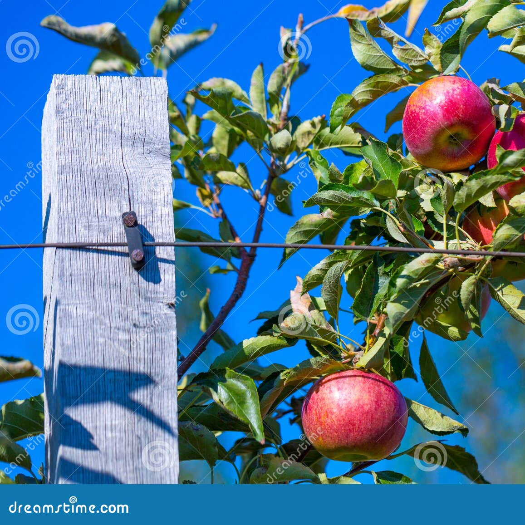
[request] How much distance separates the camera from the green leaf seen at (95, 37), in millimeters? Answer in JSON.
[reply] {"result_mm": 998}
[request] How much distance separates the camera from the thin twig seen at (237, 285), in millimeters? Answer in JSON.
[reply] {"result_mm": 1010}
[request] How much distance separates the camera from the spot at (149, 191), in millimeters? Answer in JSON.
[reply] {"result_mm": 660}
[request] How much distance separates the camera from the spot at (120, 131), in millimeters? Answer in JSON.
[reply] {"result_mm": 671}
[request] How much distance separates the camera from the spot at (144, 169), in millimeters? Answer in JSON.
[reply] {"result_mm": 664}
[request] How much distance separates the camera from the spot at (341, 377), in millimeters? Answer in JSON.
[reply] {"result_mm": 800}
